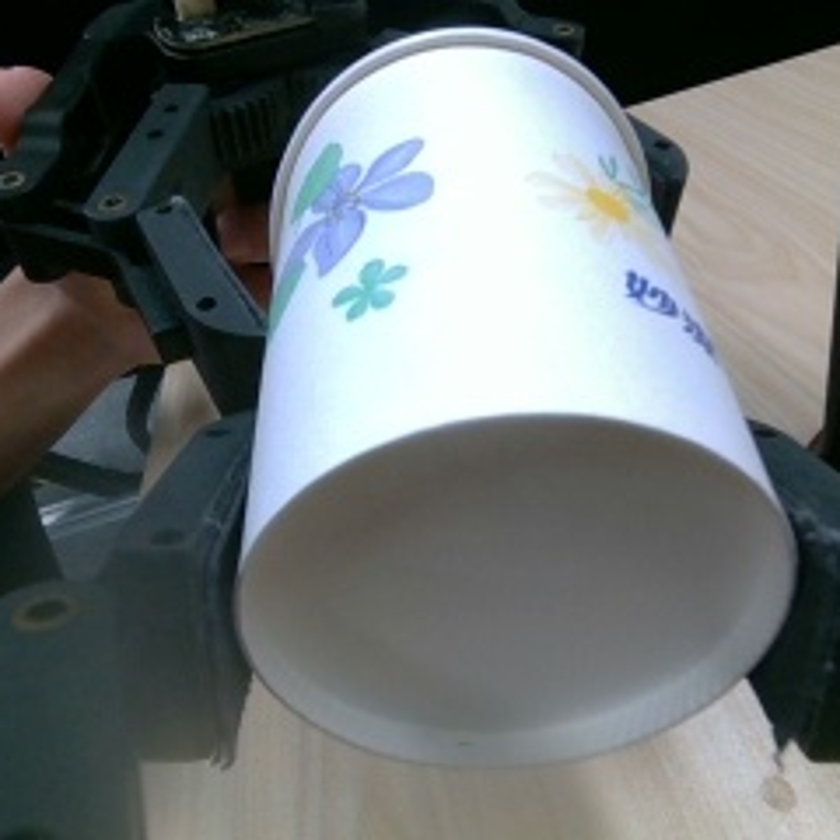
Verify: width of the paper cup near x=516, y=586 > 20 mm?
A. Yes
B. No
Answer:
A
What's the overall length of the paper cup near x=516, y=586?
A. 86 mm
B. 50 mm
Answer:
A
